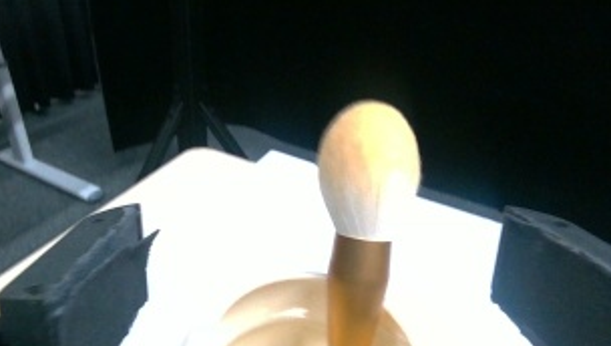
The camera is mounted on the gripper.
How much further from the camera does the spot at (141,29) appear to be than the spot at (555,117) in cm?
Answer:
36.8 centimetres.
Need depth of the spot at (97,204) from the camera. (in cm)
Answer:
145.9 centimetres.
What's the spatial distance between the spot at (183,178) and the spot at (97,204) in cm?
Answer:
116.9 centimetres.
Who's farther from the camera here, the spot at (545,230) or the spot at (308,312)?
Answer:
The spot at (308,312).
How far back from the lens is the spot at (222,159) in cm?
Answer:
49.1 centimetres.
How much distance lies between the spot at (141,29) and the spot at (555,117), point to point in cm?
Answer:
120.7 centimetres.
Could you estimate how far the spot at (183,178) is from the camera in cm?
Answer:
45.6 centimetres.
